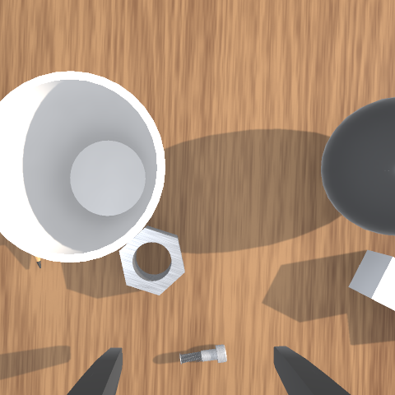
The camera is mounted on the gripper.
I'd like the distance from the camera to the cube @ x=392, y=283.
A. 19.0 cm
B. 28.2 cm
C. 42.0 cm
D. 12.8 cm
A
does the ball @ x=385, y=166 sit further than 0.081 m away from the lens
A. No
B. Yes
B
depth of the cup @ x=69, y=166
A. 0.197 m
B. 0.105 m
A
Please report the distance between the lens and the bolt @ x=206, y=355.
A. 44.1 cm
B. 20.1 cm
B
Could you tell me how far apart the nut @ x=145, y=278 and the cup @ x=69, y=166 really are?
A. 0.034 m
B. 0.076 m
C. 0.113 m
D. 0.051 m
B
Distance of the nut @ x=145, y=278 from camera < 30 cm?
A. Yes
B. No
A
